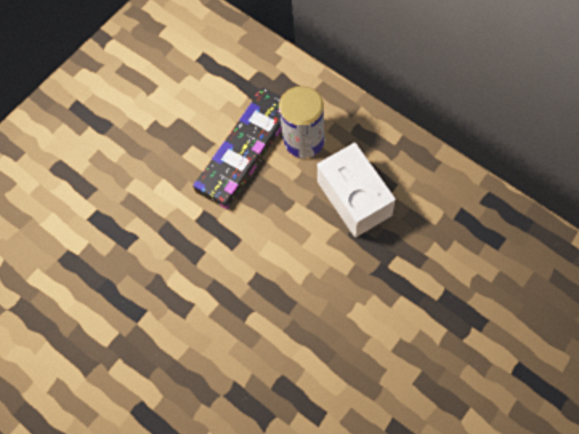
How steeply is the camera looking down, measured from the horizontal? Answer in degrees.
Around 69 deg.

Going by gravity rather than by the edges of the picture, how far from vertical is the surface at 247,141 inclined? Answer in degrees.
Around 90 deg.

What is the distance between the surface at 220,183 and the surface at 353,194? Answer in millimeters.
Around 210 mm.

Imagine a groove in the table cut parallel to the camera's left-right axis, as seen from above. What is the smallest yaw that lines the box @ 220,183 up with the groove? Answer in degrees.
Around 59 deg.

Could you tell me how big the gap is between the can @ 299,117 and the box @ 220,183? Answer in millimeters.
Around 10 mm.

